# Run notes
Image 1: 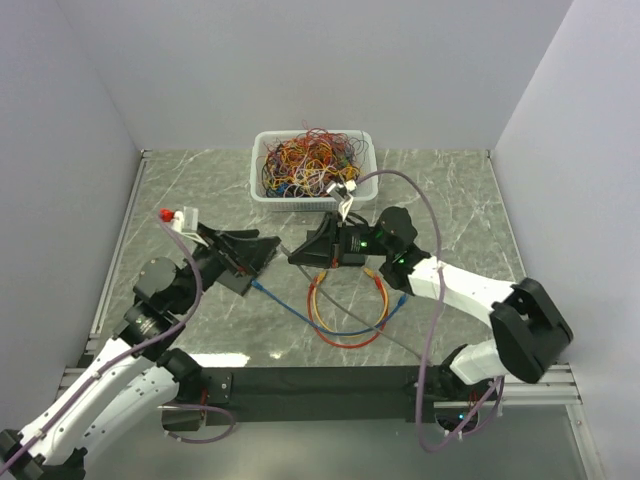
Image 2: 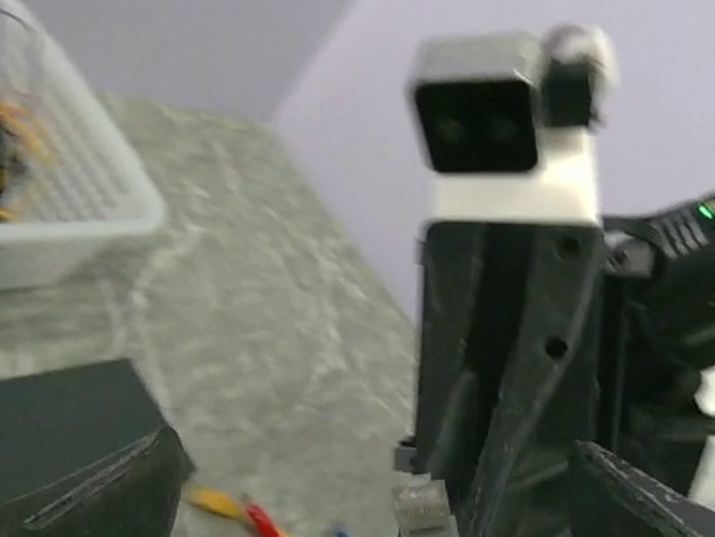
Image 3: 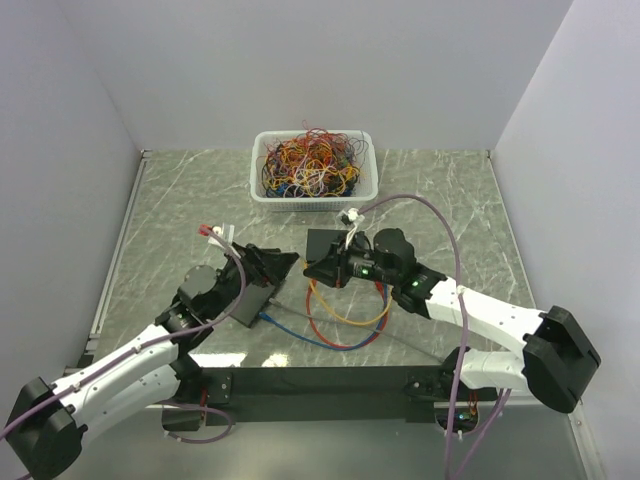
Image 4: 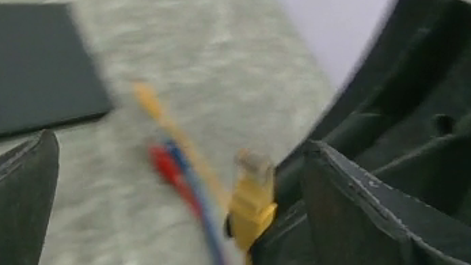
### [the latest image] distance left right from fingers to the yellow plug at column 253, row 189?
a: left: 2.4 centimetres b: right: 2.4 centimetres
b

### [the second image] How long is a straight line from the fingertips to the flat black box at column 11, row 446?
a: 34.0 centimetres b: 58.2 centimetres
a

